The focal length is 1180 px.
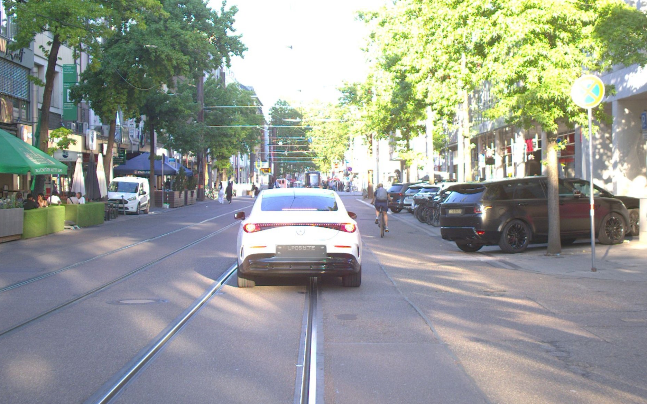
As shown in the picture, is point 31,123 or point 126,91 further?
point 126,91

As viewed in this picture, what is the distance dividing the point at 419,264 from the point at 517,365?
12.8 m

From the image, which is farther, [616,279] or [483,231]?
[483,231]

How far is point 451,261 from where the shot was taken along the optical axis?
24.3 metres

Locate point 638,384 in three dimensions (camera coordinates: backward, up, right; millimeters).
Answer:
(-9299, -1425, 2472)

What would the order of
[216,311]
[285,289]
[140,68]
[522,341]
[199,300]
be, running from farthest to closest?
[140,68] > [285,289] > [199,300] > [216,311] > [522,341]

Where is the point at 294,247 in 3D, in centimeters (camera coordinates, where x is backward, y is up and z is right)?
(-1629, -63, -40)

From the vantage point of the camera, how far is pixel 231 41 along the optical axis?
55.7 metres

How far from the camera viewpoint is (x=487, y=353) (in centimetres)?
1090

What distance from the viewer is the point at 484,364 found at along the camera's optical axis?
33.5ft

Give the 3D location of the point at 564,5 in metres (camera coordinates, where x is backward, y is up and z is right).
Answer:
(-25.07, 4.14, 5.10)

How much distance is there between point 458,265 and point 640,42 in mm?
6484

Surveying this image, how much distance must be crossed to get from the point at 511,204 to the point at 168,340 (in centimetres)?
1627

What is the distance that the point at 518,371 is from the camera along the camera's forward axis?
9813 mm

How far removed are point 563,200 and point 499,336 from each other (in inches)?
582

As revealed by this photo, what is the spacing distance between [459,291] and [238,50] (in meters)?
40.6

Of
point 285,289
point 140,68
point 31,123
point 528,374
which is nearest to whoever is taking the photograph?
point 528,374

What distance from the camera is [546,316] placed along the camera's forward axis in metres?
13.8

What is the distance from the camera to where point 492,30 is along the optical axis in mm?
26329

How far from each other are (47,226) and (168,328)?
24474 millimetres

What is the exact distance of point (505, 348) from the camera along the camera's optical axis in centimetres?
1127

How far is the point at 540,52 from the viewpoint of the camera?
25.2m
